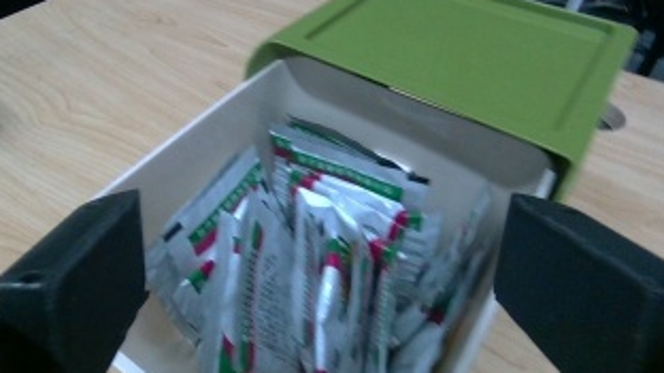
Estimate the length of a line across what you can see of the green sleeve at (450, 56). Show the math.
Physical span ≈ 13.6 cm
Edge pixels: (322, 6), (599, 115)
Apparent span = √((599 - 322)² + (115 - 6)²) = 298 px
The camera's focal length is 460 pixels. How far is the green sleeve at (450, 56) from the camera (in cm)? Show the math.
Distance from the camera = focal length · physical span / apparent span = 460 · 13.6 / 298 = 21.0 cm
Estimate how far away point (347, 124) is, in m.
0.231
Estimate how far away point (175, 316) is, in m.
0.224
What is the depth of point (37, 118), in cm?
37.9
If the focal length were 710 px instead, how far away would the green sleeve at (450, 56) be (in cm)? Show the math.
Distance from the camera = focal length · physical span / apparent span = 710 · 13.6 / 298 = 32.4 cm
